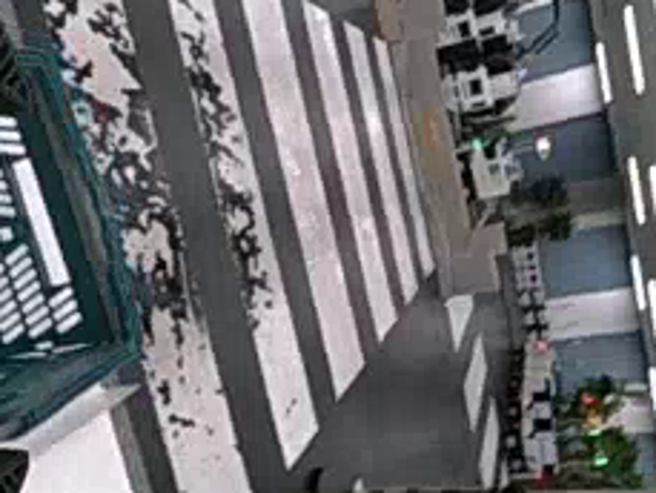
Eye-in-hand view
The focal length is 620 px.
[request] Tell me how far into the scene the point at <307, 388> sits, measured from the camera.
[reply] 2.90 m
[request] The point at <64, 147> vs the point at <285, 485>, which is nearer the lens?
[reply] the point at <64, 147>
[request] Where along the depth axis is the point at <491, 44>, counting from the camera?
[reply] 9.15 m
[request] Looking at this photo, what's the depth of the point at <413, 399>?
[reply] 4.75 m
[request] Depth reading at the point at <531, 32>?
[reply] 13.03 m
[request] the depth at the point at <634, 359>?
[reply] 13.38 m
